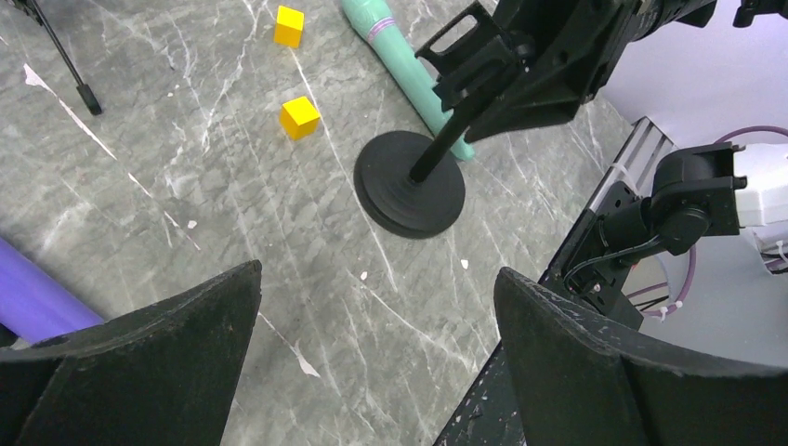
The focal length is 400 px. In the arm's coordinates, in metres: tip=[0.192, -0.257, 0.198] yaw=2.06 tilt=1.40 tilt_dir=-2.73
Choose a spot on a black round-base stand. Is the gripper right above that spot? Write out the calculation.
Black round-base stand: at (414, 206)
Spot straight below the gripper: (287, 355)
Error right in the picture ≈ 0.098 m
Error up in the picture ≈ 0.142 m
Picture right, in the arm's axes = (cos(yaw), sin(yaw)) = (cos(2.06), sin(2.06)) = (-0.470, 0.883)
Picture up, in the arm's axes = (-sin(yaw), cos(yaw)) = (-0.883, -0.470)
Move = error right × picture right + error up × picture up = 0.098 × (-0.470, 0.883) + 0.142 × (-0.883, -0.470) = (-0.171, 0.020) m
Goal = tip + move = (0.192, -0.257) + (-0.171, 0.020) = (0.021, -0.237) m
Length of the move = √((-0.171)² + 0.020²) = 0.172 m
Lined up (within 0.02 m)? 0.172 ≥ 0.02, so no
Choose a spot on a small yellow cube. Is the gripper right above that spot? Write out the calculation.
Small yellow cube: at (299, 118)
Spot straight below the gripper: (287, 355)
Error right in the picture ≈ -0.022 m, ignoring height (the point only appears right of the landing spot because of the viewpoint)
Error up in the picture ≈ 0.195 m
Picture right, in the arm's axes = (cos(yaw), sin(yaw)) = (cos(2.06), sin(2.06)) = (-0.470, 0.883)
Picture up, in the arm's axes = (-sin(yaw), cos(yaw)) = (-0.883, -0.470)
Move = error right × picture right + error up × picture up = -0.022 × (-0.470, 0.883) + 0.195 × (-0.883, -0.470) = (-0.162, -0.111) m
Goal = tip + move = (0.192, -0.257) + (-0.162, -0.111) = (0.030, -0.368) m
Length of the move = √((-0.162)² + (-0.111)²) = 0.196 m
Lined up (within 0.02 m)? 0.196 ≥ 0.02, so no
